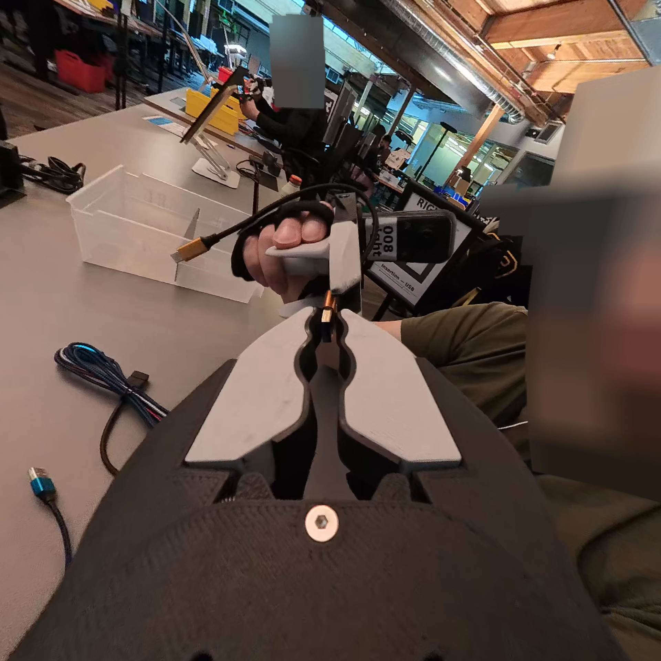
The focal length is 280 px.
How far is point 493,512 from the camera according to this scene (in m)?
0.055

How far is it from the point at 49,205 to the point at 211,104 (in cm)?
58.9

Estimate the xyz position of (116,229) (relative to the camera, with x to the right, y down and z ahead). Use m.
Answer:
(-0.322, -0.152, 0.416)

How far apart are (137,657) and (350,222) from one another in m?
0.173

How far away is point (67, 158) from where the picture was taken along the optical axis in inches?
27.30

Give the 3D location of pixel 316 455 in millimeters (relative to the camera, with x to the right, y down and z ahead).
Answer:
(-20, 172, 380)

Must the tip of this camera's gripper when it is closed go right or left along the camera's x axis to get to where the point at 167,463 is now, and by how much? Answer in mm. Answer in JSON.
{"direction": "left", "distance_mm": 37}

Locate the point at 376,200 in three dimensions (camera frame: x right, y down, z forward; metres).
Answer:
(0.762, -2.172, 4.635)

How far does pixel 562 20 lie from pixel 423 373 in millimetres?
6176

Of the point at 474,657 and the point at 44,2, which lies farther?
the point at 44,2

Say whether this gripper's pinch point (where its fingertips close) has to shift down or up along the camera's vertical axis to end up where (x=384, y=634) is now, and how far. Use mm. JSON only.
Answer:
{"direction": "down", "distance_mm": 51}

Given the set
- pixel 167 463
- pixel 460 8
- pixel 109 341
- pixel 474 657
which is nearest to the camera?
pixel 474 657

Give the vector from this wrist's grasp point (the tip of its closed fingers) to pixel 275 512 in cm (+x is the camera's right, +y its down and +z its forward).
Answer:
(-1.0, 4.3, -9.3)

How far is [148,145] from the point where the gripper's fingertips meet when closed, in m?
1.292

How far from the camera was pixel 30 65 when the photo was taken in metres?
2.972

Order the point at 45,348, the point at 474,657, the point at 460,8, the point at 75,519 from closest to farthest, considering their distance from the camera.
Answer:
the point at 474,657 < the point at 75,519 < the point at 45,348 < the point at 460,8

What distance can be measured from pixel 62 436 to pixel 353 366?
13.37 inches

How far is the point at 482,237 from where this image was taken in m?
1.587

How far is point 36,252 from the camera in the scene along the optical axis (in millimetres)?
421

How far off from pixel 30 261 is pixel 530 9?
680.2cm

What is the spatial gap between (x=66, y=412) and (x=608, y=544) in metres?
0.540

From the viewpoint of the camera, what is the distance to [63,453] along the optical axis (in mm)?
265

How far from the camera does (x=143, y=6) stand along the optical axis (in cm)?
414.6

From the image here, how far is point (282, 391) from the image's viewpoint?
0.082m

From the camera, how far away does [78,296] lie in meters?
0.397

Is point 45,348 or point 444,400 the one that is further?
point 45,348
